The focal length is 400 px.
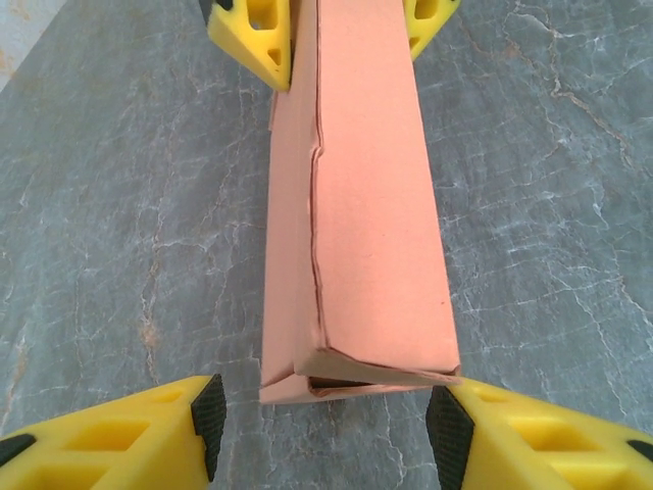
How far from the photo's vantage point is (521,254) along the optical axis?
0.194 meters

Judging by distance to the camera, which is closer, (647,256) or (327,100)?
(327,100)

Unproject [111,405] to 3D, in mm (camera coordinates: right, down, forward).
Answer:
(-39, 30, 74)

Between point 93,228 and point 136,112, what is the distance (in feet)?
0.384

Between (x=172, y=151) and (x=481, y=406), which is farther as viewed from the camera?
(x=172, y=151)

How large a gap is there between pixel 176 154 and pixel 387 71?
0.236 meters

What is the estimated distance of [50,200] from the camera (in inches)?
13.17

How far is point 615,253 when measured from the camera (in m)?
0.181

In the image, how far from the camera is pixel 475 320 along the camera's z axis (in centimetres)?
18.7

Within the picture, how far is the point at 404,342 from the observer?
0.263 ft

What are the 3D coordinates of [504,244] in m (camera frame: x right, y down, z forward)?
(0.091, -0.001, 0.199)

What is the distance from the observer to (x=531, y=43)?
0.250 metres

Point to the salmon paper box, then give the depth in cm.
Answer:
(367, 225), 9.1 cm

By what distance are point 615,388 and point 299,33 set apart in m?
0.184

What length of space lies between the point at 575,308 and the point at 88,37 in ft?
1.766

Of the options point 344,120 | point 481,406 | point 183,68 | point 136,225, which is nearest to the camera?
point 481,406

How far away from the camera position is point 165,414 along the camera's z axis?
0.070m

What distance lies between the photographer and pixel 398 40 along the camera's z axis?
12.1 cm
